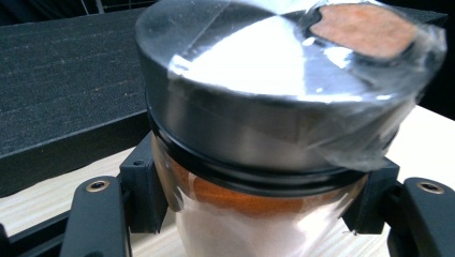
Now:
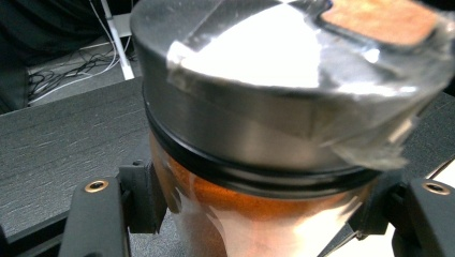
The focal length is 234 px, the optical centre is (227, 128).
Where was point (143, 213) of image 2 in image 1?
on the gripper
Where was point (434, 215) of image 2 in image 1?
on the gripper
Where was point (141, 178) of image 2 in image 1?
moved
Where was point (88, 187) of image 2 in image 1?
on the gripper
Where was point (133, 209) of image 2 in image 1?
on the gripper
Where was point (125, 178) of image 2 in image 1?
on the gripper
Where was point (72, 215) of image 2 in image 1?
on the gripper
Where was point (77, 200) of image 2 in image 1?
on the gripper
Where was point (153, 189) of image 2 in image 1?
on the gripper
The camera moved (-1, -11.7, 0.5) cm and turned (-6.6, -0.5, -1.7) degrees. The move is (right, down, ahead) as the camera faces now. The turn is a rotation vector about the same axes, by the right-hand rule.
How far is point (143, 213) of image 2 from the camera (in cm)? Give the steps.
Match in image 1: it moves with the camera, so can't triangulate
Depth by eye ≈ 7.7 cm
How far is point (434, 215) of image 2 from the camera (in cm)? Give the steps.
Match in image 1: it moves with the camera, so can't triangulate
Depth by eye ≈ 5.7 cm
